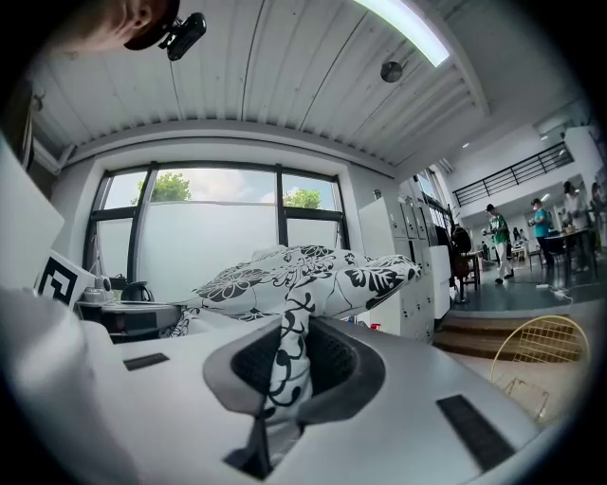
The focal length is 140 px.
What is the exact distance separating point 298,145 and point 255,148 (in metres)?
0.52

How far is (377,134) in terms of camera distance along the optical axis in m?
1.53

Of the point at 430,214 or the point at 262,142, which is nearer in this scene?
the point at 262,142

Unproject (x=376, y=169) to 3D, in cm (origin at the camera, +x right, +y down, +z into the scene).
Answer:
(123.8, -124.0, 201.6)

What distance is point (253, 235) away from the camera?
1535 millimetres

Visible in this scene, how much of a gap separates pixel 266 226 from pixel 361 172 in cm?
162.2

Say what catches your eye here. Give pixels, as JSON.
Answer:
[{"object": "cushion", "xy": [303, 271]}]

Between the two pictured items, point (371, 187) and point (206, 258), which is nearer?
point (206, 258)

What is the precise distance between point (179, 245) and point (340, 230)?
1.95m

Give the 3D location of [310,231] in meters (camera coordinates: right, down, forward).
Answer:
(0.136, -0.173, 1.824)

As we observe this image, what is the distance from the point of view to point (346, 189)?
1874 millimetres

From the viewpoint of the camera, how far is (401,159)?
197.2cm

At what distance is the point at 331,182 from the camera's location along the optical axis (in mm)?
2078

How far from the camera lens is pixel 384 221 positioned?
133.5cm

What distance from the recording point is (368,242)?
1.56m

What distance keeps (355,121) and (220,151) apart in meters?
1.65

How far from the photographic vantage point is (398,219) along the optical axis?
53.30 inches

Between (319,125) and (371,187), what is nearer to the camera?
(319,125)
